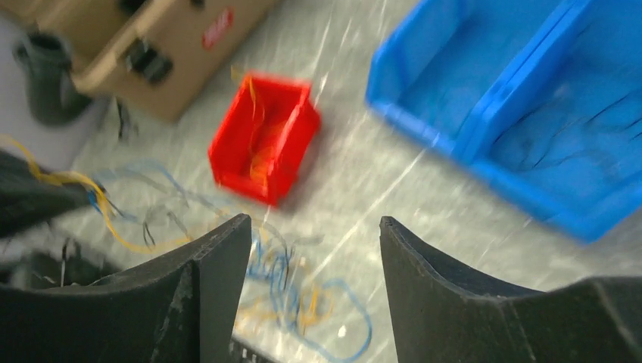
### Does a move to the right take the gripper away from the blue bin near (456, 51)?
no

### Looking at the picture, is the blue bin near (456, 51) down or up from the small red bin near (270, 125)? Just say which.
up

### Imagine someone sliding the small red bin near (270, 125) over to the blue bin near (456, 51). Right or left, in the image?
right

